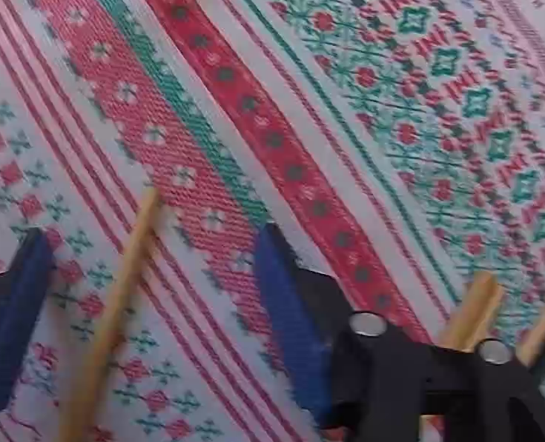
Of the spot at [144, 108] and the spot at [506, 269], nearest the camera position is the spot at [144, 108].
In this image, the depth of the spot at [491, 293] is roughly 0.14 metres.
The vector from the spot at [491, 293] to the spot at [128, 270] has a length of 0.11 metres.
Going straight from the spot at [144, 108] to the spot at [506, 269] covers 0.13 metres.
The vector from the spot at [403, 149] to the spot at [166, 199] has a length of 0.07 metres.
